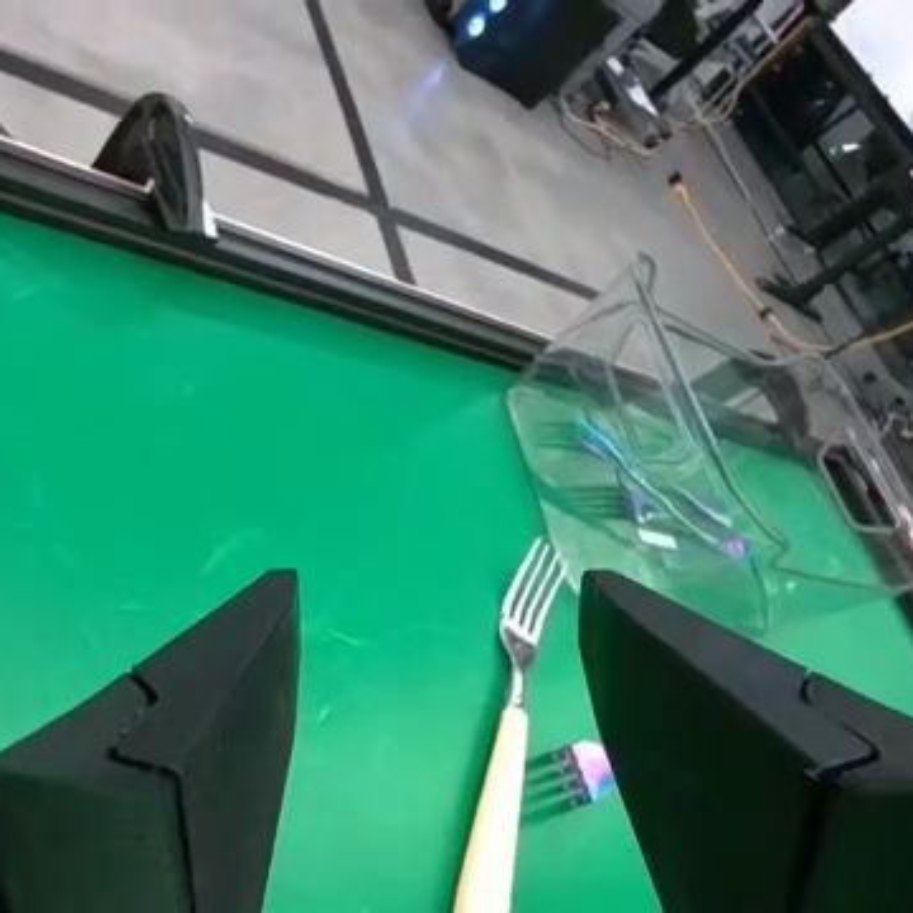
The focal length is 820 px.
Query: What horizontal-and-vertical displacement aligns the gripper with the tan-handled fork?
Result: 34 mm right and 174 mm down to line up with the tan-handled fork.
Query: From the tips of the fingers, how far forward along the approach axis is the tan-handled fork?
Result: 131 mm in the pointing direction.
